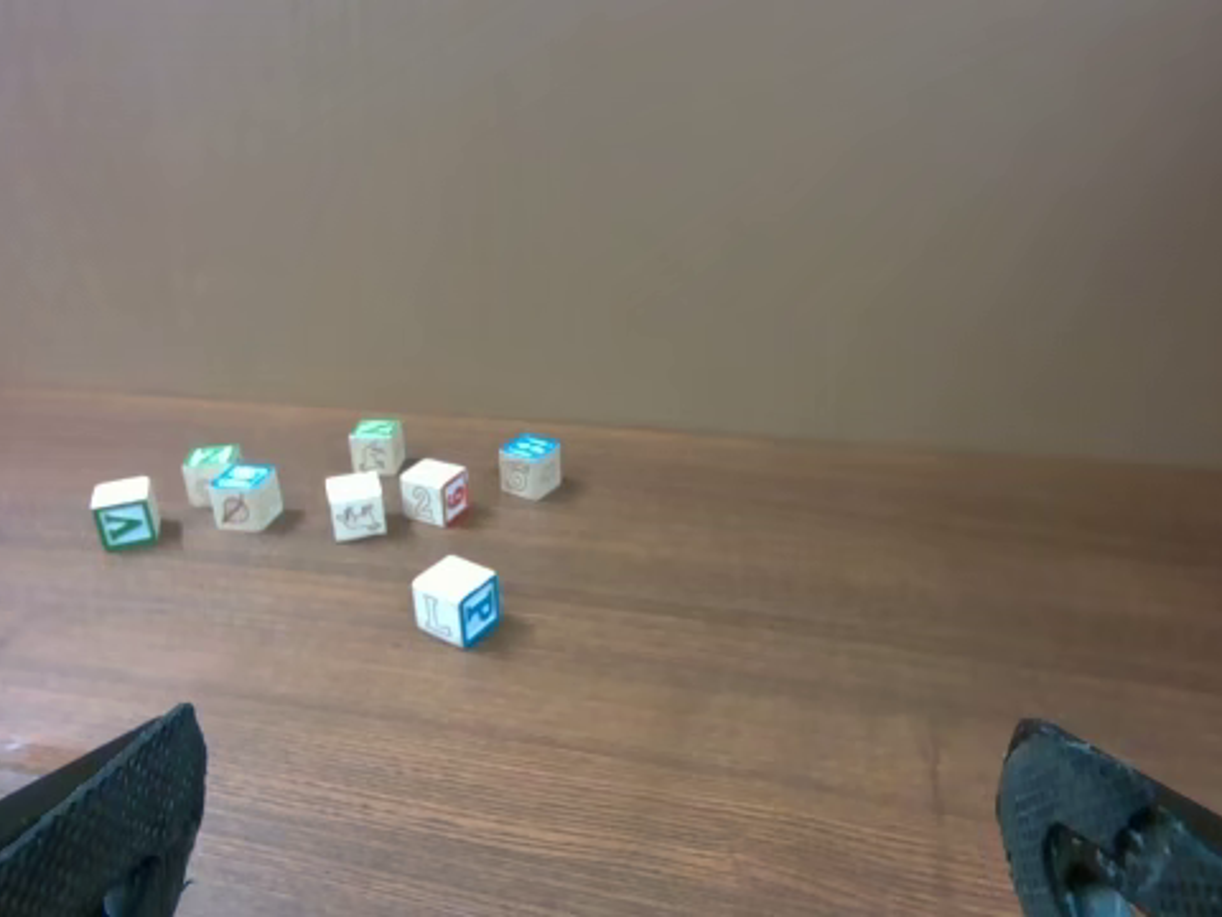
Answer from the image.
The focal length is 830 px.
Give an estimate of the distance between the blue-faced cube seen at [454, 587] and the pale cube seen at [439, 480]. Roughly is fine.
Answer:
12 cm
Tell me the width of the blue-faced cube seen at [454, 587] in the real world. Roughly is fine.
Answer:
4 cm
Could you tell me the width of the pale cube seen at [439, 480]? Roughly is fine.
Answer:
4 cm
